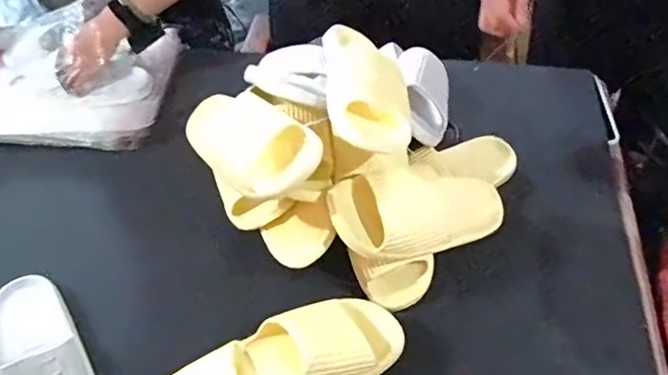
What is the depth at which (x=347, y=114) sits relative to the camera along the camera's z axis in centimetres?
62.7

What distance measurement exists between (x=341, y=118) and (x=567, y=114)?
1.464 ft

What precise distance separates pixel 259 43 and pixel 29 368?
35.32 inches

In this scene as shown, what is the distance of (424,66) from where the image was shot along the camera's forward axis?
767mm

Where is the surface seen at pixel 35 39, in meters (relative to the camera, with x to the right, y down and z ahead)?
(-0.566, -0.281, 1.016)

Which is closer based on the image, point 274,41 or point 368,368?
point 368,368

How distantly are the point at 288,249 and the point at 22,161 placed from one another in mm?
592

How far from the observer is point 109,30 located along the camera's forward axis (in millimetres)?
933

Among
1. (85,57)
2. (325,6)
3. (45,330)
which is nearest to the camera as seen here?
(45,330)

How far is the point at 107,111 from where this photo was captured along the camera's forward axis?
2.970 ft

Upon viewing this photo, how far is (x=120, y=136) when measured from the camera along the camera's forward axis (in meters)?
0.908

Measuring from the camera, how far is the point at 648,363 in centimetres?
65.3

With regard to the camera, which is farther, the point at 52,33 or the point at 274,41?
the point at 274,41

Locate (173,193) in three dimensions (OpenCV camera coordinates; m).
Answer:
(-0.319, 0.013, 1.080)

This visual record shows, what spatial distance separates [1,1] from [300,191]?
2.189m

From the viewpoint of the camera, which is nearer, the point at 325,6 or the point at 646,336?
the point at 646,336

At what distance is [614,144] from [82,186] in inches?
35.79

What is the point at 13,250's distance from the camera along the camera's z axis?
0.937 metres

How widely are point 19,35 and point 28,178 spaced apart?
318 mm

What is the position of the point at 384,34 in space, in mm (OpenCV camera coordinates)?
(117, -359, 1316)

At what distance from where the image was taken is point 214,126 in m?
0.671

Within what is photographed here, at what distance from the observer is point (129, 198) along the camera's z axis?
1.039 metres

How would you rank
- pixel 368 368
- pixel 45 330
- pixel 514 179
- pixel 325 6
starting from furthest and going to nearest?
pixel 325 6, pixel 514 179, pixel 45 330, pixel 368 368
